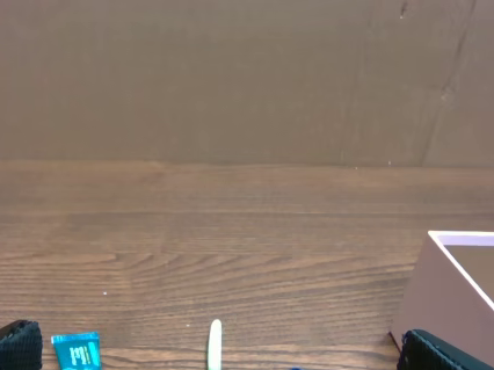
lateral offset of the toothpaste from the gripper fingers in mm? Answer in JSON. Count left as positive.
=> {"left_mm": 105}
Along the approach direction, how far must the gripper still advance to reach the toothpaste in mm? Answer in JSON.
=> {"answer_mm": 135}
What's the remaining forward stroke to the toothbrush in mm? Answer in JSON.
=> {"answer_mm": 160}
